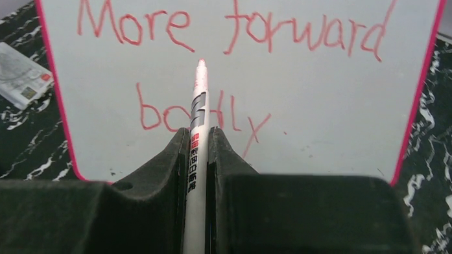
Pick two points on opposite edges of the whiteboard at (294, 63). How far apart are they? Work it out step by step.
Actual size ≈ 41.6 cm
Opposite edges: (50, 63), (428, 63)
Apparent size = 428 - 50 = 378 px
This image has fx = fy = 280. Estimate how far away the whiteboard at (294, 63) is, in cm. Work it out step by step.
Depth = focal length * actual size / apparent size = 280 * 41.6 / 378 = 30.8 cm
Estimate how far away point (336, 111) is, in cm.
32.1
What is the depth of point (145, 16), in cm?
29.6
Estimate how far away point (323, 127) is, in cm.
32.9
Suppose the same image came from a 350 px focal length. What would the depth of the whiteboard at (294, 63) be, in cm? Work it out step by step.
Depth = focal length * actual size / apparent size = 350 * 41.6 / 378 = 38.5 cm
